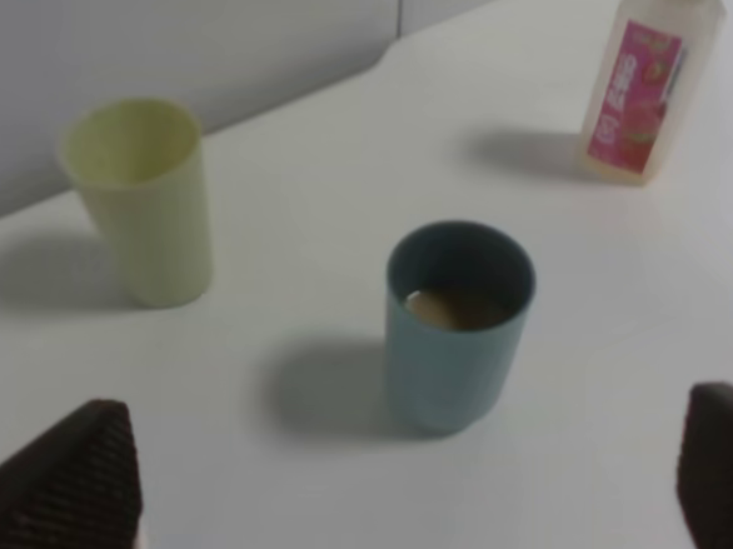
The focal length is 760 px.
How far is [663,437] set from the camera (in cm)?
40.2

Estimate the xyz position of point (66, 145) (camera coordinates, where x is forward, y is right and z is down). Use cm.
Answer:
(40.5, -15.9, -6.8)

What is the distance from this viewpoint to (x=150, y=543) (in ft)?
1.14

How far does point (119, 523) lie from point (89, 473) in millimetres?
11

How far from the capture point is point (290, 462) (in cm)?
37.5

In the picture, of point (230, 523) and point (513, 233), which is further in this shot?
point (513, 233)

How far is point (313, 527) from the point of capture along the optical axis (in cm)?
35.1

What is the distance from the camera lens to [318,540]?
1.133 feet

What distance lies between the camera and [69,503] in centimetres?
9.3

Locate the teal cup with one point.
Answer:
(454, 350)

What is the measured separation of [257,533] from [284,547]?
0.048 ft

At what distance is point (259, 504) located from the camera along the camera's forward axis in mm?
358

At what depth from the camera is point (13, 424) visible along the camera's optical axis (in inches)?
15.59

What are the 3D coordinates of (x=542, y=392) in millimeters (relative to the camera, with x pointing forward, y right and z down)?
(421, 97, 65)

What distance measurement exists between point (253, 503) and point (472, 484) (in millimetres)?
107

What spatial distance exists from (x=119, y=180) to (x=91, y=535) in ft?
1.22

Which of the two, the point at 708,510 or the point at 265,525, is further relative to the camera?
the point at 265,525
